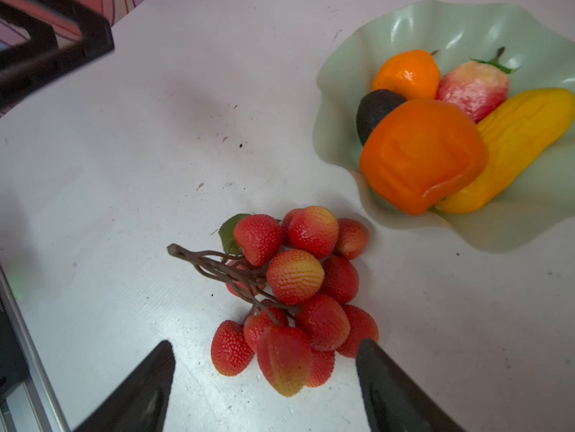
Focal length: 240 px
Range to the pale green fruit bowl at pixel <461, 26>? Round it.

10 in

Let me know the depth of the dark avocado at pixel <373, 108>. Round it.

9 in

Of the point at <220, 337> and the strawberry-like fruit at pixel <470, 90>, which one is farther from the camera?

the strawberry-like fruit at pixel <470, 90>

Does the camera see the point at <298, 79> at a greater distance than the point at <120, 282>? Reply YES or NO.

YES

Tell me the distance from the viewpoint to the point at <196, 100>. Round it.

12 in

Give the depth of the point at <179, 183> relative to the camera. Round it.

11 in

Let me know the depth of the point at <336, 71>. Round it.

10 in

